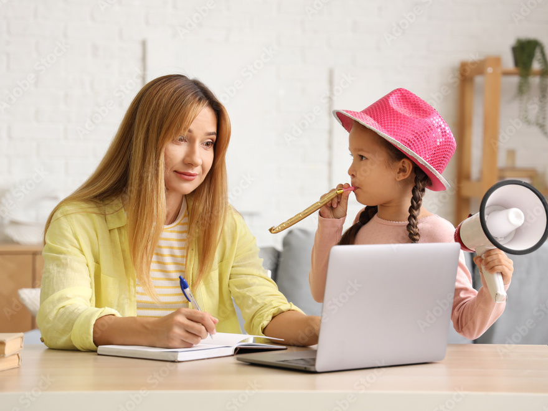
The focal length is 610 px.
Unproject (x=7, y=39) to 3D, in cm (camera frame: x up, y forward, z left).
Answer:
(96, 354, 154)

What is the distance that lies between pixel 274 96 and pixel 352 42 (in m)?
0.60

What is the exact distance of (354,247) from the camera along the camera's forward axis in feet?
3.09

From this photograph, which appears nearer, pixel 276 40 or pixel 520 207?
pixel 520 207

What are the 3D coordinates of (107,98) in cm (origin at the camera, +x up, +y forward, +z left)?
(64, 363, 99)

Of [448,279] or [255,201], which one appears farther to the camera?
[255,201]

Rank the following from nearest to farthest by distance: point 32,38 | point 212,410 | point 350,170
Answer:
point 212,410 → point 350,170 → point 32,38

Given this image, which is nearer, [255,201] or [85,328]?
[85,328]

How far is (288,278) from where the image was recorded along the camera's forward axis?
2.33 meters

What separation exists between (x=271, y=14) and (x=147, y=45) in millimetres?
781

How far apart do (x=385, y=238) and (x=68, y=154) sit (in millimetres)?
2731

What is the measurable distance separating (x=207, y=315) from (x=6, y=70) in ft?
9.80

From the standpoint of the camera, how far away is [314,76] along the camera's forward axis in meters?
3.81

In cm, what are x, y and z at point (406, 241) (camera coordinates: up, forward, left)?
(-8, 129, -28)

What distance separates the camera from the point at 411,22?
3868mm

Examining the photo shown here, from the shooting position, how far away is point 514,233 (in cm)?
102

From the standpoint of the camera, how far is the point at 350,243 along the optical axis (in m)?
1.41

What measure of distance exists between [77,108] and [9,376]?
2.90 meters

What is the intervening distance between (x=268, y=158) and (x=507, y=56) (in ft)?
5.51

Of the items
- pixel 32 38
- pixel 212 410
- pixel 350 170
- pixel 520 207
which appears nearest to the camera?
pixel 212 410

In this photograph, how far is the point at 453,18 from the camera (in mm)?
3880

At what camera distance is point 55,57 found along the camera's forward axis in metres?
3.58

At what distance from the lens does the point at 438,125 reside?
1.30 m
